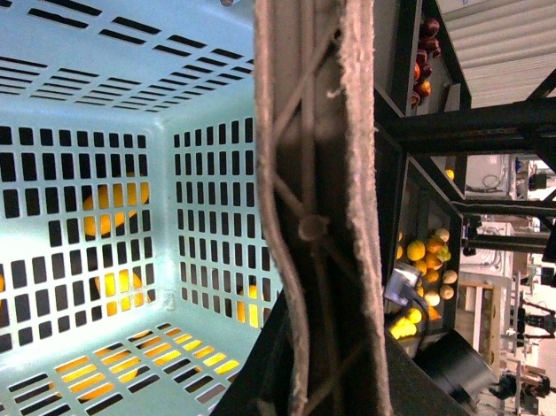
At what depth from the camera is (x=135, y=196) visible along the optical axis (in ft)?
1.109

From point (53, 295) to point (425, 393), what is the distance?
31.6 centimetres

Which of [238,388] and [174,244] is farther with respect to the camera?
[174,244]

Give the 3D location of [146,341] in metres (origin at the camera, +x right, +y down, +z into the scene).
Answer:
(-0.120, 0.122, 0.320)

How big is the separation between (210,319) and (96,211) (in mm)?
140

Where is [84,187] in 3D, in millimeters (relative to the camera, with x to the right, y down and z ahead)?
(-165, -18, 301)

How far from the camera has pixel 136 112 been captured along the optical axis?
1.027ft

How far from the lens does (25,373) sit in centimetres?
27.1

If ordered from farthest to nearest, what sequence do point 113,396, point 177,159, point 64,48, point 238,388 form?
point 177,159
point 113,396
point 64,48
point 238,388

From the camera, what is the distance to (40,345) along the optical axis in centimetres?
28.3

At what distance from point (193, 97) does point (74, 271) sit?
0.592 feet

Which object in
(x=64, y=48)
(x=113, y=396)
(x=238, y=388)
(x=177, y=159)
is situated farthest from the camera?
(x=177, y=159)

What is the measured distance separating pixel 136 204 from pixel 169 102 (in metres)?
0.108

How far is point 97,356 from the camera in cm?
29.8

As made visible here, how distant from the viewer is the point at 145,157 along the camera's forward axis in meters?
0.342

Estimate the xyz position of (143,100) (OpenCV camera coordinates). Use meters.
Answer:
(-0.107, -0.086, 0.282)

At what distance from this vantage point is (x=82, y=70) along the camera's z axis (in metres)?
0.209

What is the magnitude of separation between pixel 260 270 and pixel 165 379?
110mm

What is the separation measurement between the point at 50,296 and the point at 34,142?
126 millimetres

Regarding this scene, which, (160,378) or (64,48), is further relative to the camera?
(160,378)

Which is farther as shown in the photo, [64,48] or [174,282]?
[174,282]

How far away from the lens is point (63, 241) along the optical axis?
0.965 feet

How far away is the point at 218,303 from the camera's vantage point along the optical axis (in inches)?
12.76
